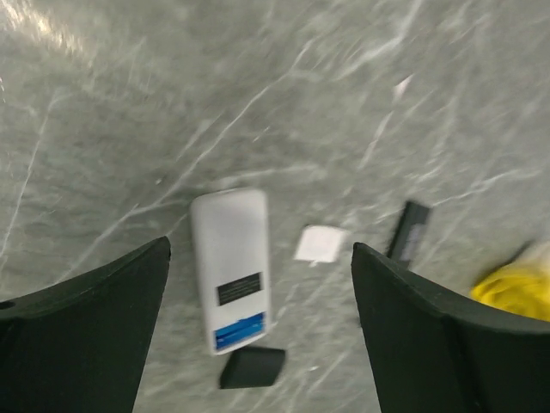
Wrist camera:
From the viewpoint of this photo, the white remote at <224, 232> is 23.2 centimetres away.
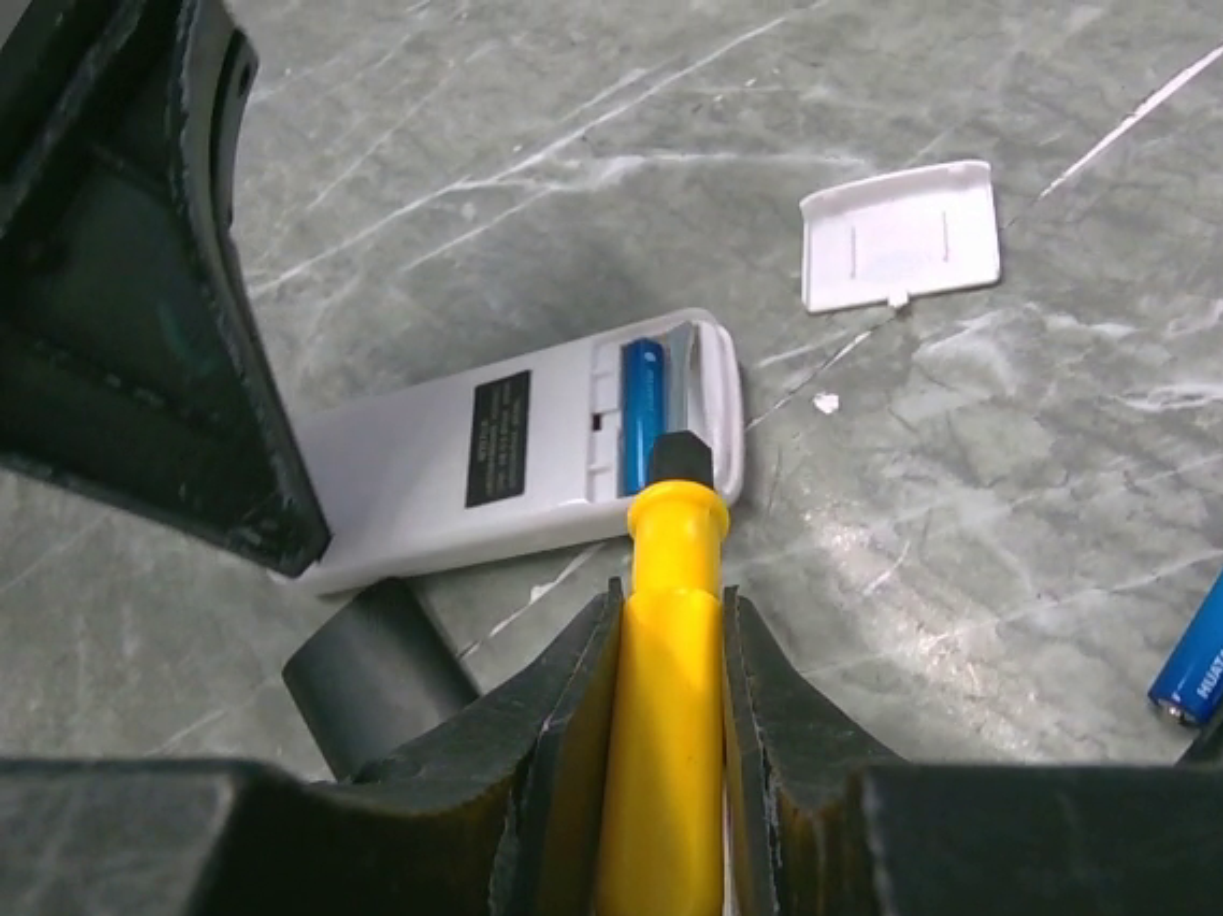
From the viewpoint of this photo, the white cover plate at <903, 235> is 21.7 centimetres away.
